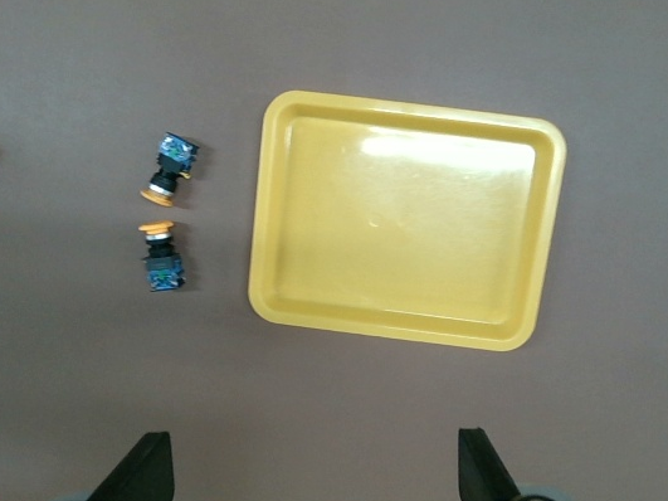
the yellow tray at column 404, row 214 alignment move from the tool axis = Right: 81mm, up: 65mm.
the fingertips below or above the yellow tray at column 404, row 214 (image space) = Below.
